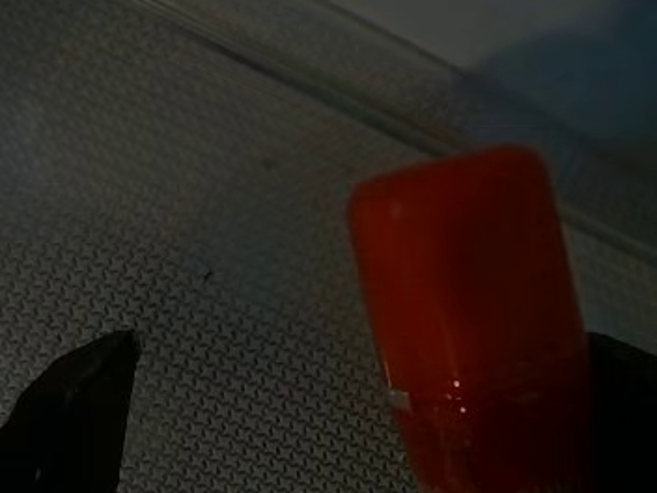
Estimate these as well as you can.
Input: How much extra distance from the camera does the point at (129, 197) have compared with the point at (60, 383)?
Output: The point at (129, 197) is 3.9cm farther back.
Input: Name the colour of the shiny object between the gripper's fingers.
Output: red
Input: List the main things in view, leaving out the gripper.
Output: a shiny rounded object, a textured surface
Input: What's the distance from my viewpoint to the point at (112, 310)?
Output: About 12.2cm from the camera.
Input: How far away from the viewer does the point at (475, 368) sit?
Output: Roughly 9.0cm.
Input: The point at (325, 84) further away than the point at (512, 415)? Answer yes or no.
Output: Yes
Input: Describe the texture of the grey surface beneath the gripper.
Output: small, repeating raised pattern
